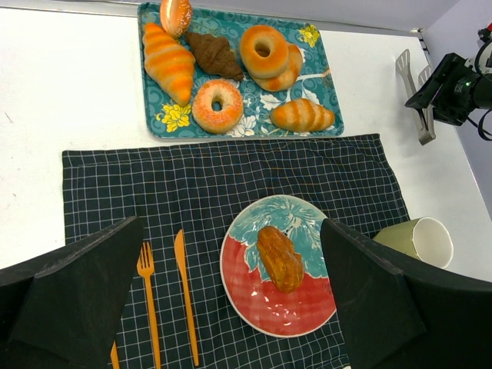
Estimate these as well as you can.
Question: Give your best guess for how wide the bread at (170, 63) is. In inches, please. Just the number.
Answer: 3

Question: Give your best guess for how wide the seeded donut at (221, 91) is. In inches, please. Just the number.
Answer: 3

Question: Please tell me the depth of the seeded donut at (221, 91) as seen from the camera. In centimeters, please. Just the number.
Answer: 50

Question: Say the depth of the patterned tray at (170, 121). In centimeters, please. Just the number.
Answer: 50

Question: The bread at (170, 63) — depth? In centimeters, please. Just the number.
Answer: 48

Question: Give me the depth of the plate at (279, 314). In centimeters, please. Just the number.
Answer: 45

